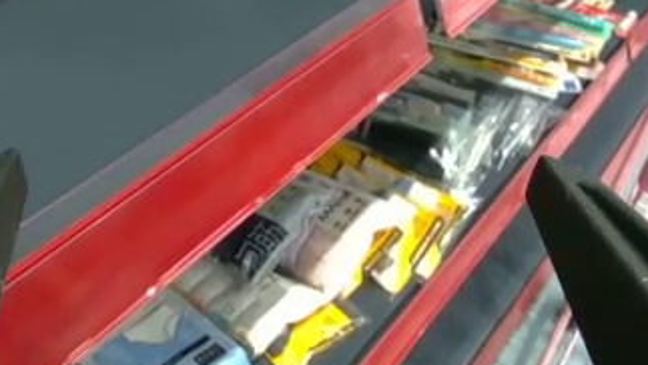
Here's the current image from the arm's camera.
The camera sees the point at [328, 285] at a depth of 654 millimetres.
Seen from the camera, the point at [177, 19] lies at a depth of 288 millimetres.
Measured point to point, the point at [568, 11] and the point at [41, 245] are 1094 millimetres apart.
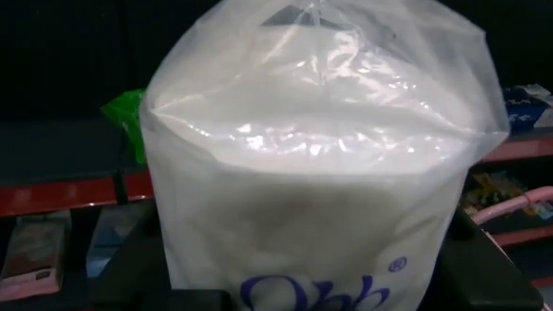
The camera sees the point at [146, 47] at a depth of 583 millimetres.
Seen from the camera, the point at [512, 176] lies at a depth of 1039 millimetres.
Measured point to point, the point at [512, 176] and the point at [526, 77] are 339 millimetres apart.
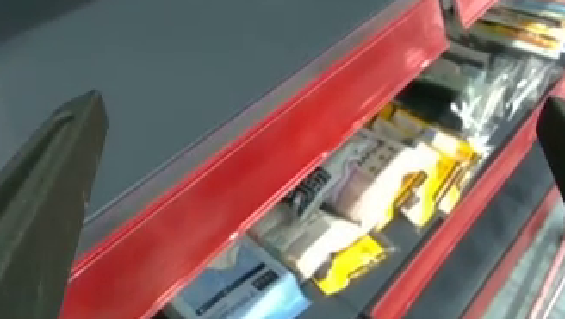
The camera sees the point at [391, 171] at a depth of 681 millimetres.
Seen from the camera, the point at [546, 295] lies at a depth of 1120 millimetres.
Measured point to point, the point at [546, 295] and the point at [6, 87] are 1113 millimetres apart.
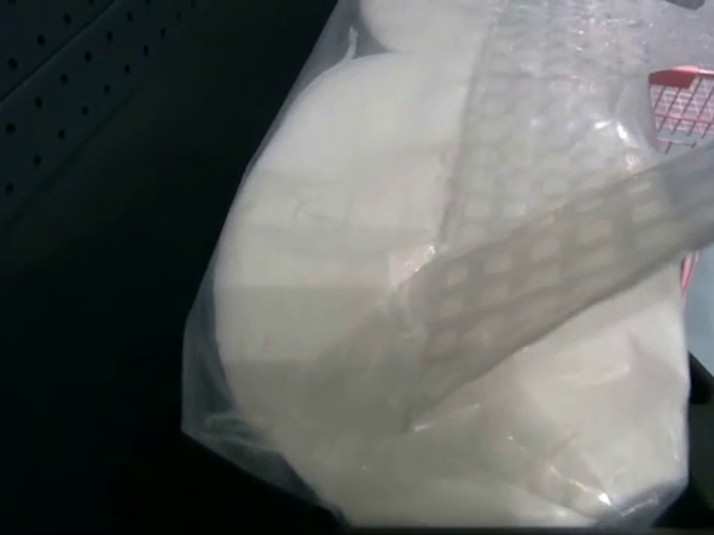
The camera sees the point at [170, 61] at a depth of 384 millimetres.
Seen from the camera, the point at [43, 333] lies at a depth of 282 millimetres.
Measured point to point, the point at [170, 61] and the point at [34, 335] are 222 millimetres apart.
